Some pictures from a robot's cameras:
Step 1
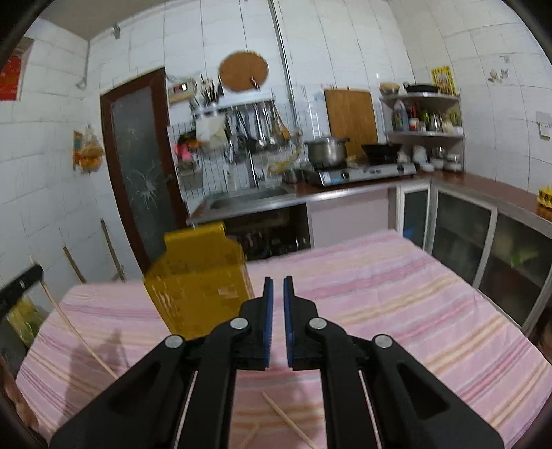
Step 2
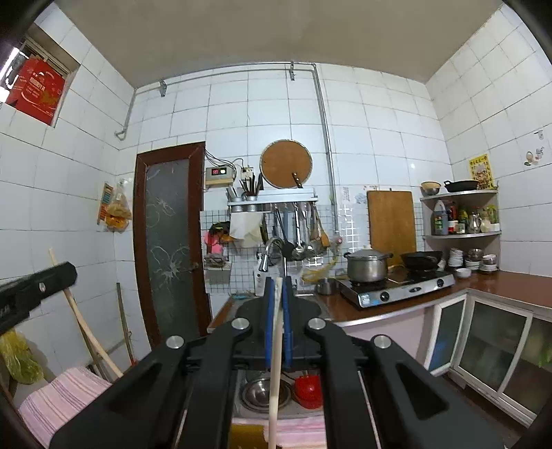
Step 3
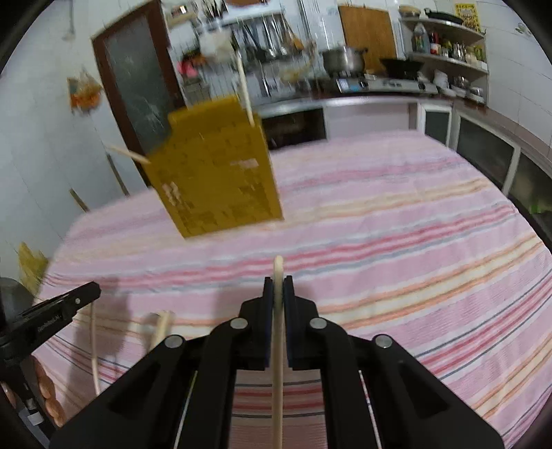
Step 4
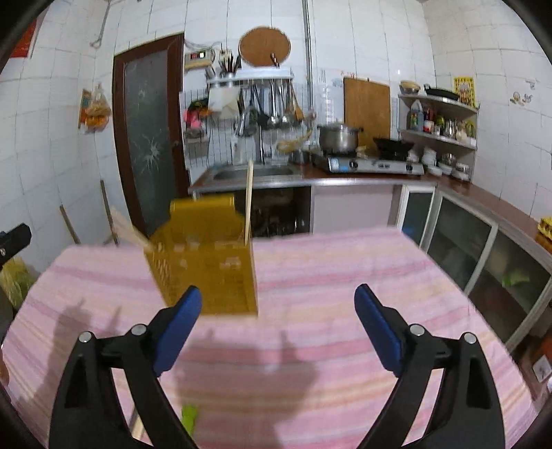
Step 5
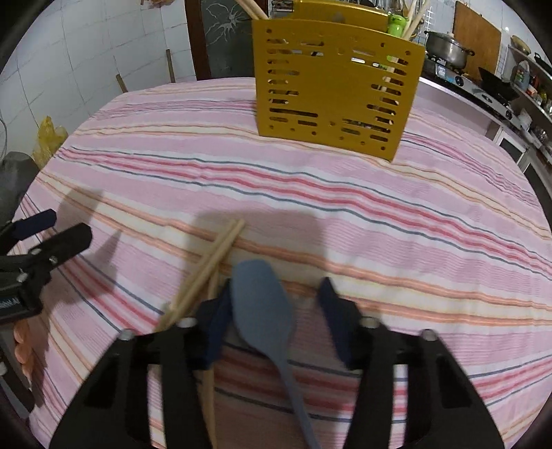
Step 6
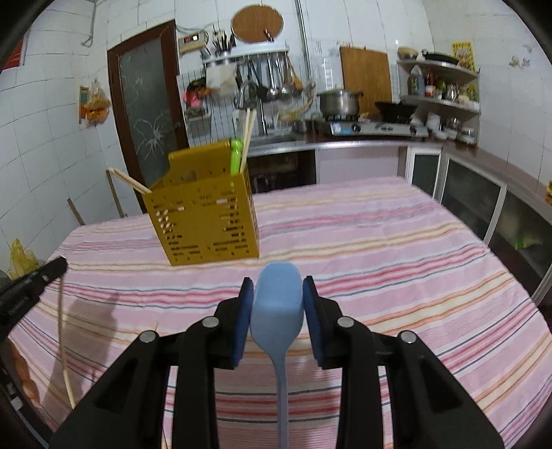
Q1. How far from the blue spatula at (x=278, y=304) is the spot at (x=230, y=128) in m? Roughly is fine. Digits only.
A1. 1.5

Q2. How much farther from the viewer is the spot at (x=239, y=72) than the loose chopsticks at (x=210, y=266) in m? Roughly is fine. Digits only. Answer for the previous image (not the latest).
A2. 1.2

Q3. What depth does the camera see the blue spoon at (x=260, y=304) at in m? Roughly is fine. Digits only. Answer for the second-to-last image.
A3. 0.1

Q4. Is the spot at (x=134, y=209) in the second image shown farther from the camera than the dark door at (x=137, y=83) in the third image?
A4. yes

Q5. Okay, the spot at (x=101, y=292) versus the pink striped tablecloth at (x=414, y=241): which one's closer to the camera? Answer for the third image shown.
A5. pink striped tablecloth at (x=414, y=241)

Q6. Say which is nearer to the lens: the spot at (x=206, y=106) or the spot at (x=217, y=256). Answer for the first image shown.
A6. spot at (x=217, y=256)

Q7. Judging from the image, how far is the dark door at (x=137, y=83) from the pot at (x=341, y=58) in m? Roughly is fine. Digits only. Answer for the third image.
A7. 1.4

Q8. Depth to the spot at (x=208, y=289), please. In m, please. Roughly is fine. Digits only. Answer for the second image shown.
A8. 1.4

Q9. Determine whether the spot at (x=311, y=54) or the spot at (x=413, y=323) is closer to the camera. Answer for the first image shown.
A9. spot at (x=413, y=323)

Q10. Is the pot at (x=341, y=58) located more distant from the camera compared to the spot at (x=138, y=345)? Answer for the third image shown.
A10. yes

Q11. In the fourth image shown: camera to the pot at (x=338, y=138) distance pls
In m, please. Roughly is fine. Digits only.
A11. 1.1

